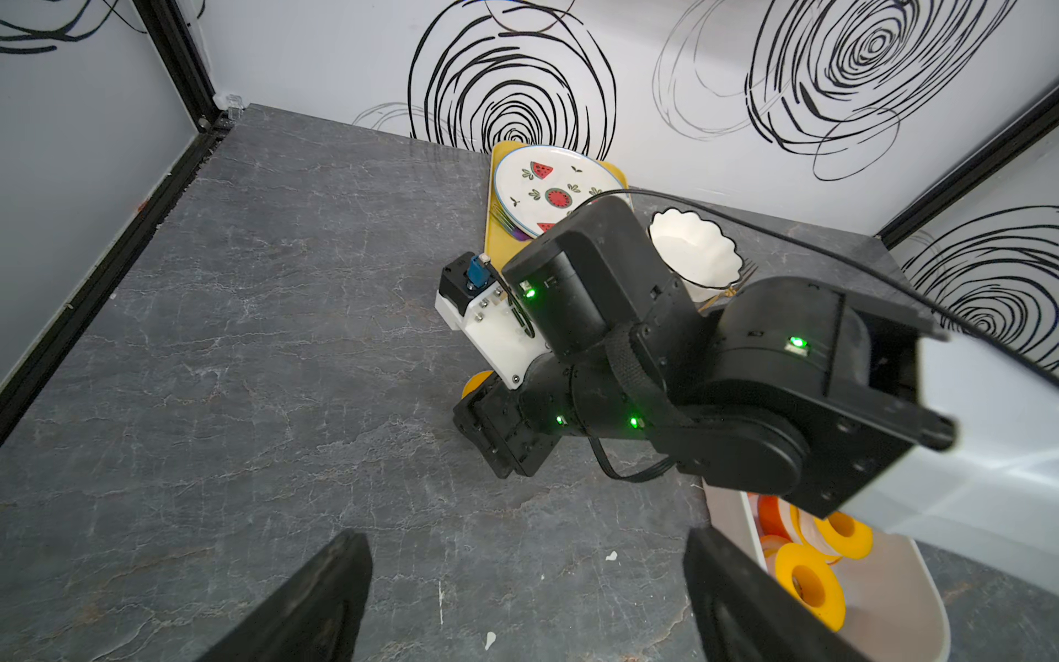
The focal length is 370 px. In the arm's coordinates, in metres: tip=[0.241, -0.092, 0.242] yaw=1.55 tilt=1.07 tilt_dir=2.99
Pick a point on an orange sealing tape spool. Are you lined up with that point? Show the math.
Orange sealing tape spool: at (800, 569)
Spot straight below the gripper: (453, 581)
Error right in the image ≈ 0.281 m
Error up in the image ≈ 0.008 m
Image right, in the arm's axes = (cos(yaw), sin(yaw)) = (cos(1.55), sin(1.55)) = (0.021, 1.000)
Image up, in the arm's axes = (-sin(yaw), cos(yaw)) = (-1.000, 0.021)
Move = error right × image right + error up × image up = 0.281 × (0.021, 1.000) + 0.008 × (-1.000, 0.021) = (-0.002, 0.281) m
Goal = tip + move = (0.241, -0.092) + (-0.002, 0.281) = (0.239, 0.189) m
Length of the move = √((-0.002)² + 0.281²) = 0.281 m
Lined up (within 0.02 m)? 0.281 ≥ 0.02, so no
